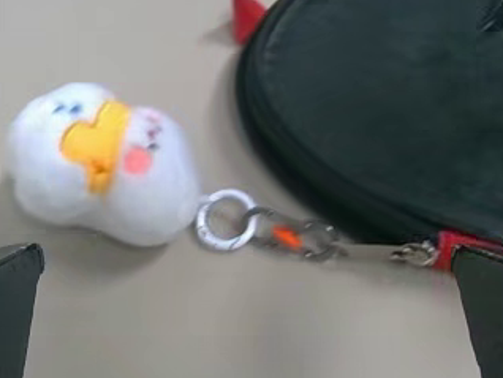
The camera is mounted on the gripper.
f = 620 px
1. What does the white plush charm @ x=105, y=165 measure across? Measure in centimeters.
4.0 centimeters.
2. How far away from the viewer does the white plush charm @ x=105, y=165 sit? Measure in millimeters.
189 millimeters.
